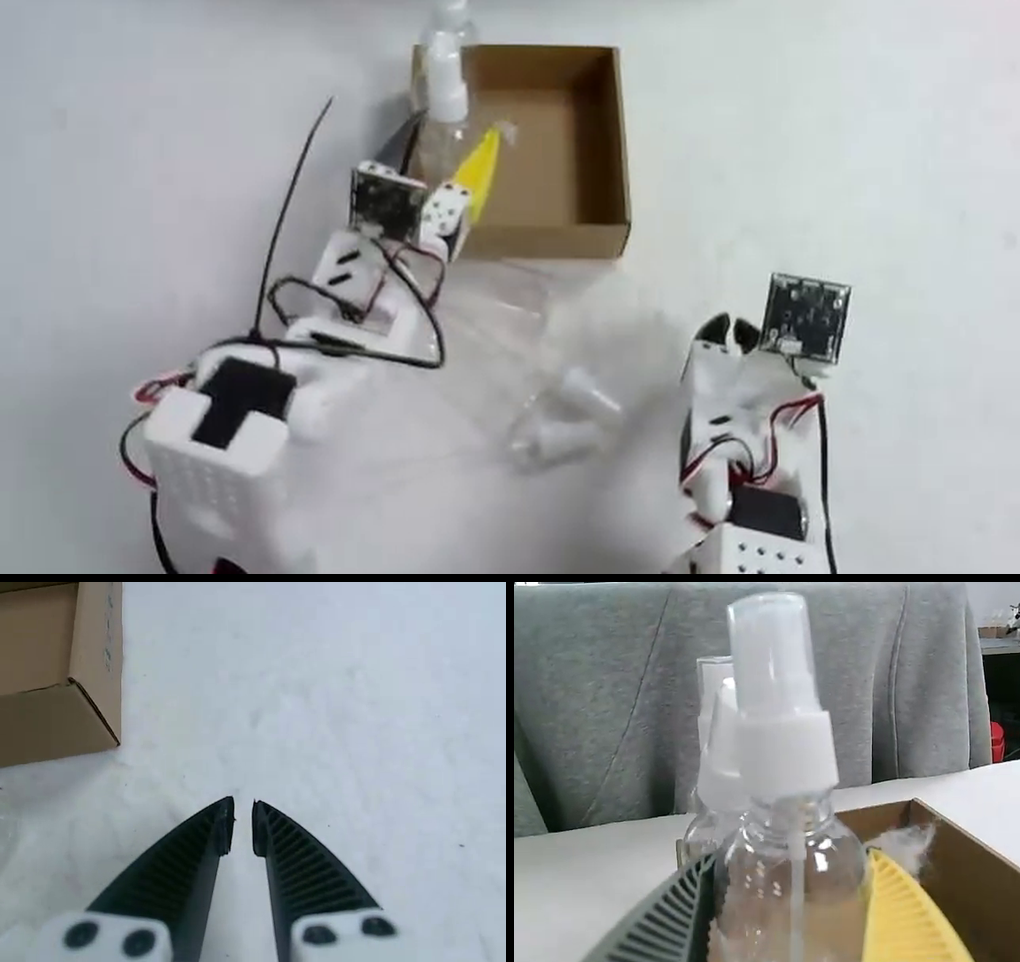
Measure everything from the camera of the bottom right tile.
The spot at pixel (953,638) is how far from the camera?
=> 392 mm.
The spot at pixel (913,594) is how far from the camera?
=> 365 mm.
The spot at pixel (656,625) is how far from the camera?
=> 337 mm.
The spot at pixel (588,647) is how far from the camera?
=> 337 mm.
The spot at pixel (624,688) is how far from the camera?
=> 354 mm.
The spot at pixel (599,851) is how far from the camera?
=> 328 mm.
